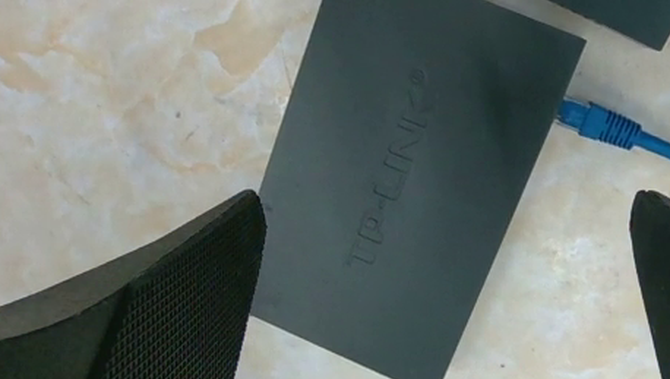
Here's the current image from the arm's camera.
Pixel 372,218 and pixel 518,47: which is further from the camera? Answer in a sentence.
Between pixel 372,218 and pixel 518,47, the object deeper in the scene is pixel 372,218.

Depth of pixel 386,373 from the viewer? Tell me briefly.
In camera coordinates, pixel 386,373 has a depth of 27.3 centimetres.

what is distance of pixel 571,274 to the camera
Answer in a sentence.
As far as I can tell, pixel 571,274 is 26.2 centimetres from the camera.

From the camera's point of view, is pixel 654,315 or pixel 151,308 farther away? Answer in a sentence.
Out of pixel 151,308 and pixel 654,315, the one further from the camera is pixel 654,315.

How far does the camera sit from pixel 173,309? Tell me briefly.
The camera is separated from pixel 173,309 by 10.7 centimetres.

